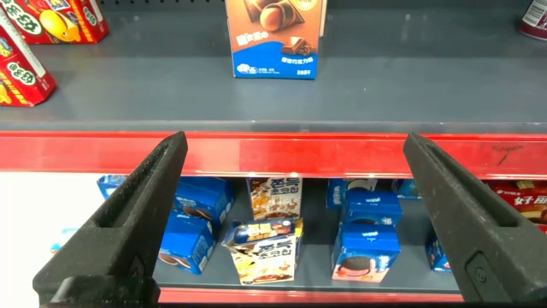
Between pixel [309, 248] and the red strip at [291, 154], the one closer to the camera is the red strip at [291, 154].
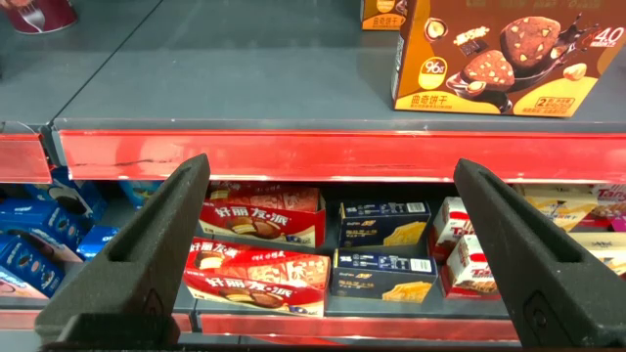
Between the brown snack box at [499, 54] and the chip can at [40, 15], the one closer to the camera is the brown snack box.
